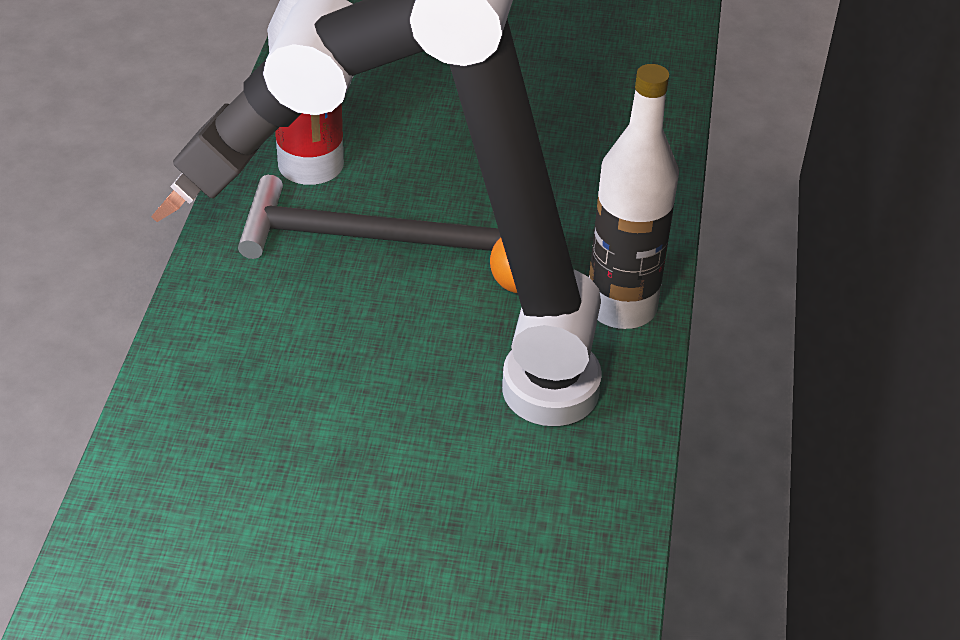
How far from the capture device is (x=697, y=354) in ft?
8.716

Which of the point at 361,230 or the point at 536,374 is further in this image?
the point at 361,230

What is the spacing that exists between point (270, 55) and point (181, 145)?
169.6 cm

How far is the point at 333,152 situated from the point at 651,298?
409 millimetres

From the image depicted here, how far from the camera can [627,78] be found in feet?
6.419

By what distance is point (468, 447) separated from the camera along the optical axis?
5.023 ft

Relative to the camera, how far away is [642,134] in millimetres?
1495

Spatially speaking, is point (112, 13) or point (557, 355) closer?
point (557, 355)

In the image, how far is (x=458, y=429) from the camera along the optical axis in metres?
1.547

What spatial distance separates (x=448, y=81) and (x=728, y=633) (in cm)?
90.6

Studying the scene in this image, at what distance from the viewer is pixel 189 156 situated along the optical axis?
1.425 metres

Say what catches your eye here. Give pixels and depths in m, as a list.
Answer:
- hammer (350, 225): 1.719 m

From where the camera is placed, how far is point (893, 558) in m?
1.543

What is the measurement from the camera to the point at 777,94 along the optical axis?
3171mm

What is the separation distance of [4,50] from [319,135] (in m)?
1.678

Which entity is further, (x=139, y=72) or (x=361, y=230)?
(x=139, y=72)

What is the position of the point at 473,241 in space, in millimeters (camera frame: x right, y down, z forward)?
(-7, -85, 1712)

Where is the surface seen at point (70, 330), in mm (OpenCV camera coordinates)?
(-689, 18, 2650)
